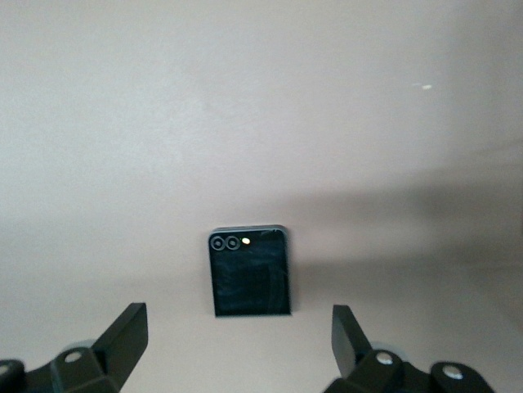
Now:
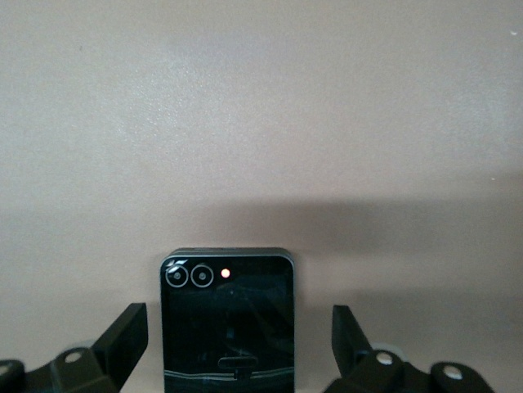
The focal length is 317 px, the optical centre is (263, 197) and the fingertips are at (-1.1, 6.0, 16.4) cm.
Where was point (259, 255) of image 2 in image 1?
[265, 229]
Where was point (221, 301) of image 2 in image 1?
[244, 258]
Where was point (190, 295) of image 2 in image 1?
[226, 255]
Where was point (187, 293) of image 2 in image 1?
[224, 253]
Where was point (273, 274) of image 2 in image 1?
[275, 240]
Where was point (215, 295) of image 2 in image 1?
[241, 254]
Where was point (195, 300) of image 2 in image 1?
[229, 257]
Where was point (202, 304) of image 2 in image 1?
[233, 260]
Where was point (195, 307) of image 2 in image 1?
[229, 262]
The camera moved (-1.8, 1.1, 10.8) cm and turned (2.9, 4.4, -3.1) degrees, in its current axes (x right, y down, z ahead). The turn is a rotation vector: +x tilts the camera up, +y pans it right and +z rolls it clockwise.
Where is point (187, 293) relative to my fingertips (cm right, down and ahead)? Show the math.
Match in image 1: (224, 253)
Lens distortion: small
Corrected for the turn = (224, 253) rotated by (-2.9, -4.4, 3.1) degrees = (195, 268)
Disparity in y = 268 - 293 = -25 px
Pixels from centre = 268 - 197 = 71 px
Depth = (focal length * move down - pixels from centre * move ahead) / disparity = (317 * 1.1 - 71 * 10.8) / (-25) = (348.7 - 766.8) / (-25) = -418.1 / (-25) = 16.7 cm
Right of the camera = (x - centre x) * depth / focal length = (187 - 263) * 16.7 / 317 = -4.0 cm
Down from the camera = (y - centre y) * depth / focal length = (293 - 197) * 16.7 / 317 = 5.1 cm
From the fingertips = (right, down, depth) - fingertips = (-4.0, 5.1, 16.7) - (-1.1, 6.0, 16.4) = (-2.9, -0.9, 0.3) cm
Between the fingers? maybe
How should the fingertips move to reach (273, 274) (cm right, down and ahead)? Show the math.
Match in image 1: (275, 240)
Lens distortion: small
Corrected for the turn = (275, 240) rotated by (-2.9, -4.4, 3.1) degrees = (248, 256)
Disparity in x = 248 - 273 = -25 px
Pixels from centre = 248 - 263 = -15 px
Depth = (focal length * move right - pixels from centre * move ahead) / disparity = (317 * (-1.8) - (-15) * 10.8) / (-25) = (-570.6 - (-162)) / (-25) = -408.6 / (-25) = 16.3 cm
Right of the camera = (x - centre x) * depth / focal length = (273 - 263) * 16.3 / 317 = 0.5 cm
Down from the camera = (y - centre y) * depth / focal length = (274 - 197) * 16.3 / 317 = 4.0 cm
From the fingertips = (right, down, depth) - fingertips = (0.5, 4.0, 16.3) - (-1.1, 6.0, 16.4) = (1.6, -2.0, -0.1) cm
Between the fingers? no
